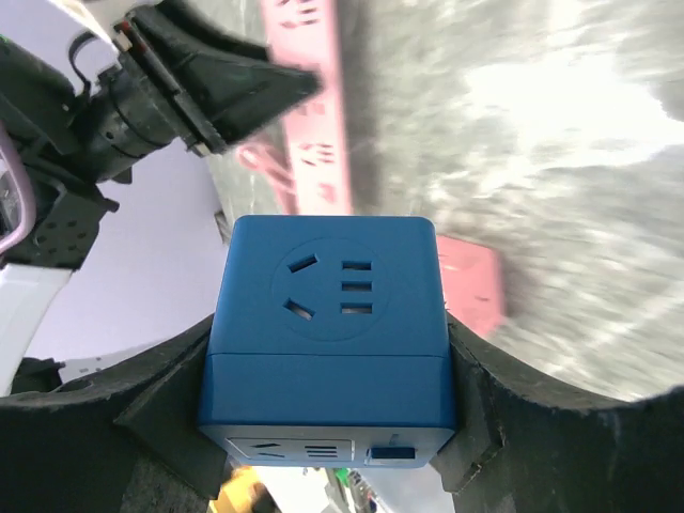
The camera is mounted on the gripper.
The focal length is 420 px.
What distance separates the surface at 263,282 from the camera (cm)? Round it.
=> 11 cm
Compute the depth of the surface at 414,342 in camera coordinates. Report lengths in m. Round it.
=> 0.10 m
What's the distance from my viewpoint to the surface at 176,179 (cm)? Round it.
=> 77 cm
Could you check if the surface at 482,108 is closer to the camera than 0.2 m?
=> no
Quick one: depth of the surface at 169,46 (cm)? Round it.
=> 26 cm
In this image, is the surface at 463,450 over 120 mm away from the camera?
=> no
